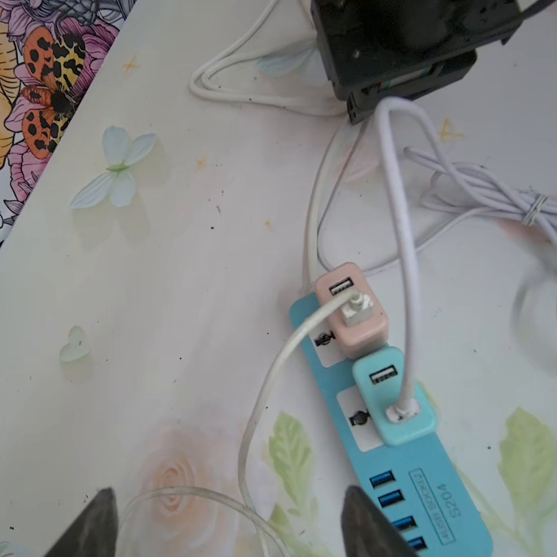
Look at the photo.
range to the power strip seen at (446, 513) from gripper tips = 15.0 centimetres
